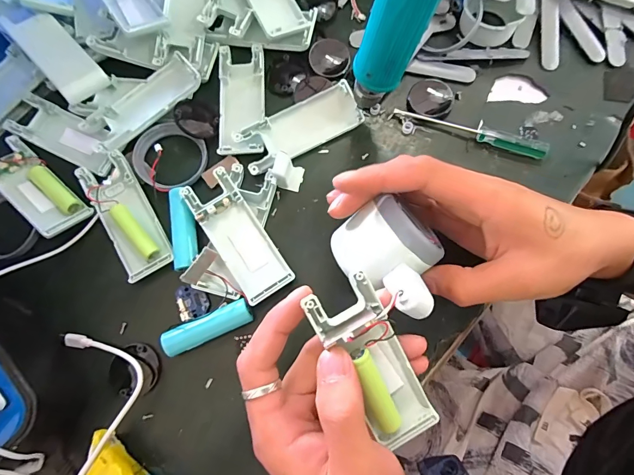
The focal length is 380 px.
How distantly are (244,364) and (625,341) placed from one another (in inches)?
17.94

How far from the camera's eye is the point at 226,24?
0.340 meters

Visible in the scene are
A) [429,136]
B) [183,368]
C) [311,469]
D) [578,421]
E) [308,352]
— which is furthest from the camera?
[578,421]

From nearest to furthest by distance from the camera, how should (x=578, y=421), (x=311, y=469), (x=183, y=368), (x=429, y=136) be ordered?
1. (x=311, y=469)
2. (x=183, y=368)
3. (x=429, y=136)
4. (x=578, y=421)

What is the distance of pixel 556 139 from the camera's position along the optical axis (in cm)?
31.1

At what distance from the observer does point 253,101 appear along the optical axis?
1.083 feet

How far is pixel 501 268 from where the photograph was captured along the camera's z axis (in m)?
0.224

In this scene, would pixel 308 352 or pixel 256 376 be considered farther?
pixel 308 352

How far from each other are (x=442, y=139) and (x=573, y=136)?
0.106 m

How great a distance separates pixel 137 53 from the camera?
1.097 ft

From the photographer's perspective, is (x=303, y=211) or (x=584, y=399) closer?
(x=303, y=211)

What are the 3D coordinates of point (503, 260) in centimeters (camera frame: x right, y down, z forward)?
(11.1, 1.3, 22.5)

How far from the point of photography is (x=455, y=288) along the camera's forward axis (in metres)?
0.232

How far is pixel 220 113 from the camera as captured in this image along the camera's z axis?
1.078 feet

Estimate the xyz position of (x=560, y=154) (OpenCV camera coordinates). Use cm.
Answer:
(19.7, -6.7, 30.6)

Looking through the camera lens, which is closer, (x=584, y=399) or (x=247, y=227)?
(x=247, y=227)

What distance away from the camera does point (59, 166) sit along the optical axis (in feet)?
1.059

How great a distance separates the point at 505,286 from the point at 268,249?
0.167 metres

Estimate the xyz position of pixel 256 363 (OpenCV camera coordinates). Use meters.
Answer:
(-0.032, 0.067, 0.201)

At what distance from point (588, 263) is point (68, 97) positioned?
41.1 centimetres

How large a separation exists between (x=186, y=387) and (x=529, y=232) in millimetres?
256

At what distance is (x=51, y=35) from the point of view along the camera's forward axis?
1.067 ft
